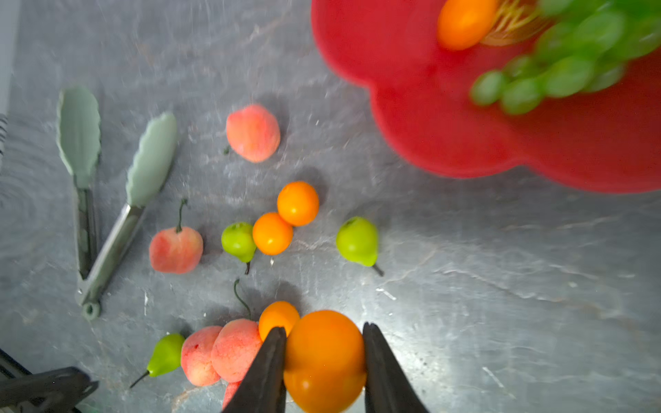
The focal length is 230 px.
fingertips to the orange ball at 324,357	0.017 meters.
